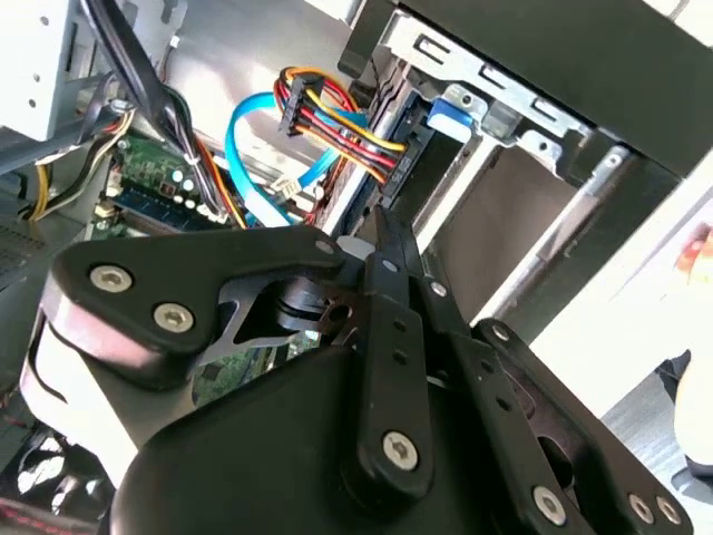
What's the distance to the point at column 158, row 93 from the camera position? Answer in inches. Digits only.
8

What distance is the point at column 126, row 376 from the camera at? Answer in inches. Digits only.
3

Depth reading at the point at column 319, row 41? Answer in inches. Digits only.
12

